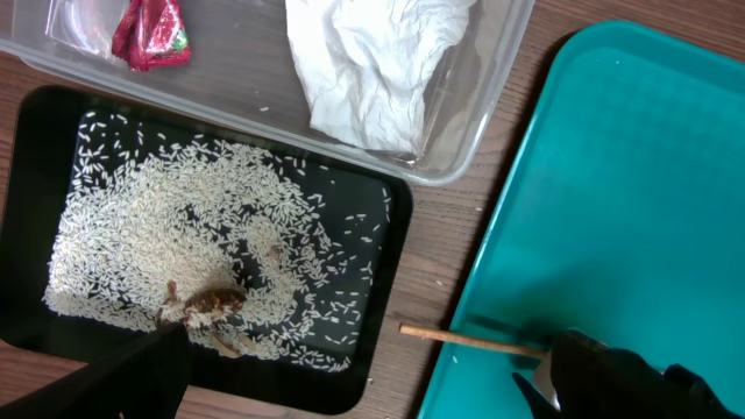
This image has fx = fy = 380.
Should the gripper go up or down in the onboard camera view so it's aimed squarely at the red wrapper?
up
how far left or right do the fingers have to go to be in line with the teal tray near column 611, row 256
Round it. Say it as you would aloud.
right by twenty centimetres
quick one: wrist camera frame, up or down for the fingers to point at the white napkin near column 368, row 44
up
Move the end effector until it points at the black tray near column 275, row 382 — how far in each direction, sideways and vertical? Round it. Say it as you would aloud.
left by eight centimetres, then down by twenty centimetres
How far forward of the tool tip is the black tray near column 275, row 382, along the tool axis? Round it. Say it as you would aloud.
fifteen centimetres
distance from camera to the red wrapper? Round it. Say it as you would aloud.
twenty-six centimetres
